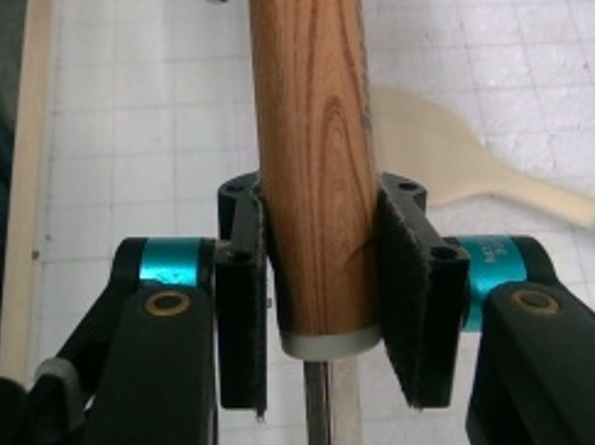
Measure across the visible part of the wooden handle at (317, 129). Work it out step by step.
True span ≈ 1.8 cm
Opposite edges: (260, 133), (367, 127)
Apparent span = √((367 - 260)² + (133 - 127)²) = 107 px
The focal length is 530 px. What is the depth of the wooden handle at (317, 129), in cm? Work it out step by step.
Distance = focal length · true span / apparent span = 530 · 1.8 / 107 = 8.9 cm
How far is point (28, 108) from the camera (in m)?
0.21
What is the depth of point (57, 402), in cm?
6.3
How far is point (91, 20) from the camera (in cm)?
21.9
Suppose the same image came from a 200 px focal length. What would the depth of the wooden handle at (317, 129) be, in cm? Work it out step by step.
Distance = focal length · true span / apparent span = 200 · 1.8 / 107 = 3.4 cm
